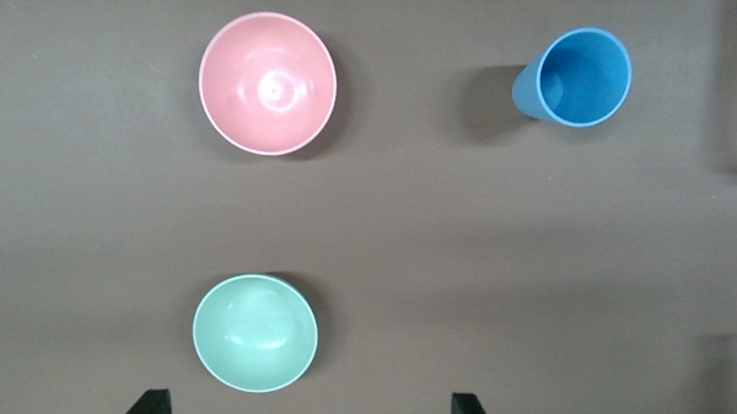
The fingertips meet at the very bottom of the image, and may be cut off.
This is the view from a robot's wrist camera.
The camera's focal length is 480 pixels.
Prompt: How much should the claw move across and up or down to aim at the pink bowl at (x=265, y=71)? A rough figure will do. Write numbers in words.
Response: Seventy-one millimetres to the left and one hundred eighty-seven millimetres up.

Prompt: How far does the hand have to reach forward to get level with the pink bowl? A rough figure will do. Write numbers in words.
Response: Three hundred sixty-two millimetres.

